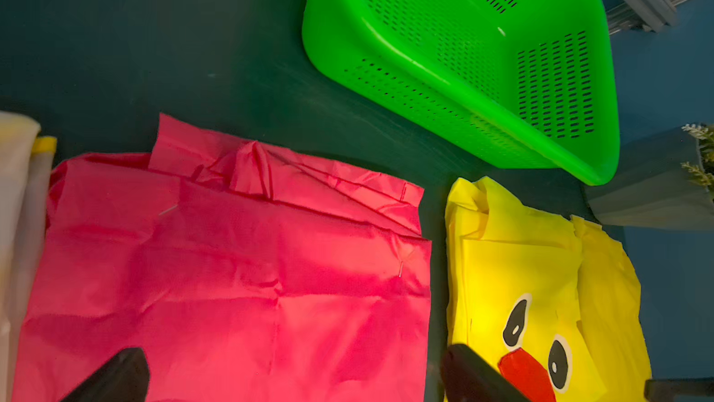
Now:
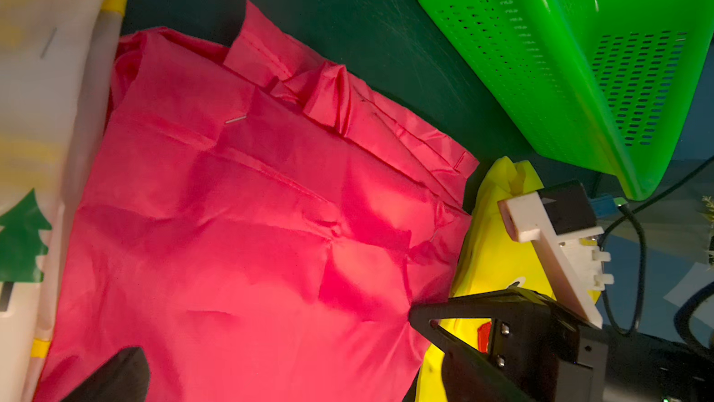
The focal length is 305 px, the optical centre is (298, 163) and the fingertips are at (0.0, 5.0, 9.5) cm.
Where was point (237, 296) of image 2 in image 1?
[186, 378]
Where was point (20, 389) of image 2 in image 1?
out of view
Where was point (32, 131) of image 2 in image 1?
out of view
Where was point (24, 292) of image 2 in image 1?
out of view
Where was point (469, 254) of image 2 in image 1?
[454, 281]
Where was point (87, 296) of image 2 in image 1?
out of view
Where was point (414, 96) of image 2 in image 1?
[345, 148]
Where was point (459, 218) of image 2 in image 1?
[419, 246]
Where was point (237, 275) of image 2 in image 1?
[183, 356]
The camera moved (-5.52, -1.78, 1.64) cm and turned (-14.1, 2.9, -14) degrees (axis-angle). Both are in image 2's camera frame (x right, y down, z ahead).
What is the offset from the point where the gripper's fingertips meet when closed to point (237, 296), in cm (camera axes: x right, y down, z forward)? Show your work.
Same point in image 1: (186, 378)
Lens distortion: small
Without the rotation = (186, 378) rotated by (14.1, -2.9, 14) degrees = (147, 254)
Parallax in x = 147 - 237 = -90 px
Pixels from centre = 147 - 298 = -151 px
Depth = (focal length * move right - pixels from centre * move ahead) / parallax = (305 * (-5.52) - (-151) * 1.64) / (-90) = (-1683.6 - (-247.64)) / (-90) = -1435.96 / (-90) = 16.0 cm
Right of the camera: about -3.2 cm
Down from the camera: about 6.4 cm
Offset = (right, down, depth) - fingertips = (-3.2, 6.4, 16.0) - (0.0, 5.0, 9.5) = (-3.2, 1.4, 6.5) cm
Between the fingers? no
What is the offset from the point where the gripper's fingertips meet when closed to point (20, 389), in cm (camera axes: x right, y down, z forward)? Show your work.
Same point in image 1: out of view, so can't triangulate
Estimated depth: about 12.4 cm
Right of the camera: about -11.4 cm
Down from the camera: about 8.6 cm
Offset = (right, down, depth) - fingertips = (-11.4, 8.6, 12.4) - (0.0, 5.0, 9.5) = (-11.4, 3.6, 2.9) cm
Between the fingers? no
